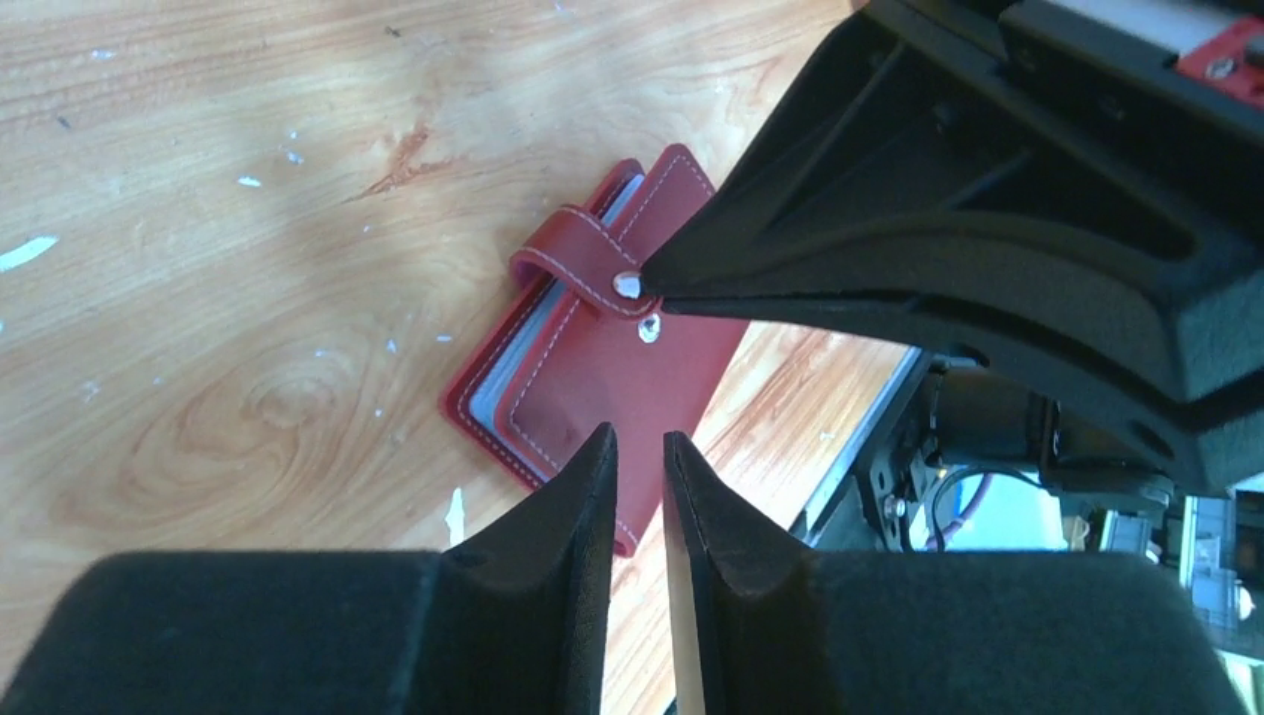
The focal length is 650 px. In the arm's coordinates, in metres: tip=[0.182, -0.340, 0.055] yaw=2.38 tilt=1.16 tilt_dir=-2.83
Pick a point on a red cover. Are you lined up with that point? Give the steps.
Red cover: pixel (593, 376)
Where the gripper would land if lowered vertically: (517, 434)
Error right in the image: about 0.008 m
Error up in the image: about 0.016 m
Image right, in the arm's axes = (cos(yaw), sin(yaw)) = (cos(2.38), sin(2.38)) = (-0.724, 0.690)
Image up, in the arm's axes = (-sin(yaw), cos(yaw)) = (-0.690, -0.724)
Move = error right * image right + error up * image up = 0.008 * (-0.724, 0.690) + 0.016 * (-0.690, -0.724) = (-0.017, -0.006) m
New position = tip + move = (0.182, -0.340) + (-0.017, -0.006) = (0.165, -0.346) m
Distance to move = sqrt((-0.017)^2 + (-0.006)^2) = 0.018 m
Lined up (within 0.02 m)? 0.018 < 0.02, so yes
